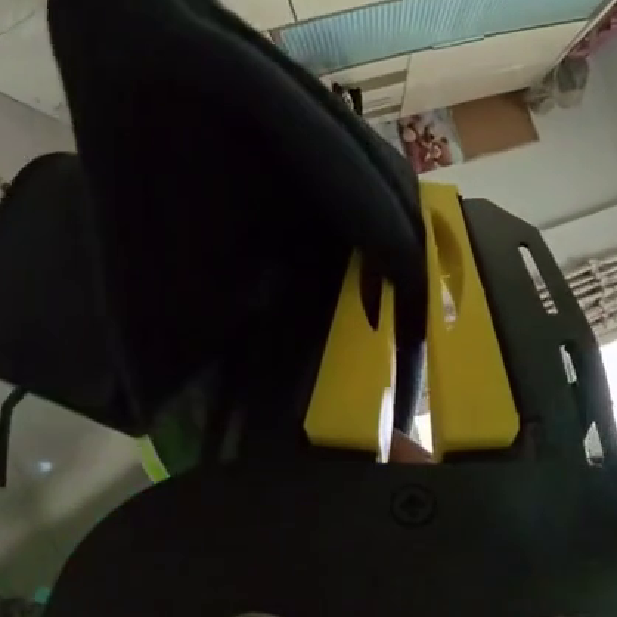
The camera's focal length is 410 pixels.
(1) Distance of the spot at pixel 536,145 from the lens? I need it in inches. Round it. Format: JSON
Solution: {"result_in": 98}
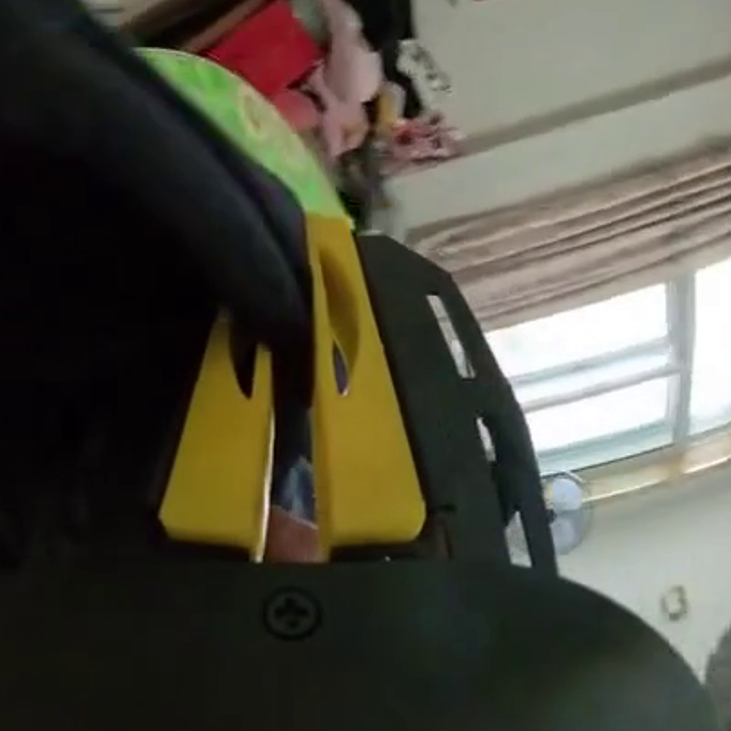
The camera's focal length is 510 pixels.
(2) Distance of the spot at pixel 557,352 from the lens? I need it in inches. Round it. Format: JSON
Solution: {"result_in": 127}
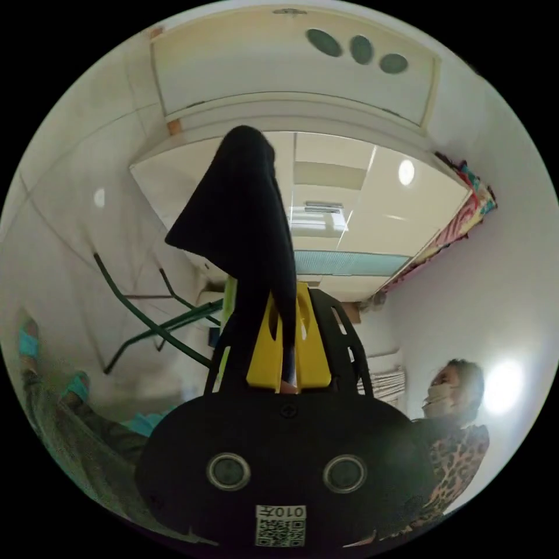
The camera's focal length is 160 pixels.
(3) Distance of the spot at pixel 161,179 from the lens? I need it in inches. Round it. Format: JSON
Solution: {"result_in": 26}
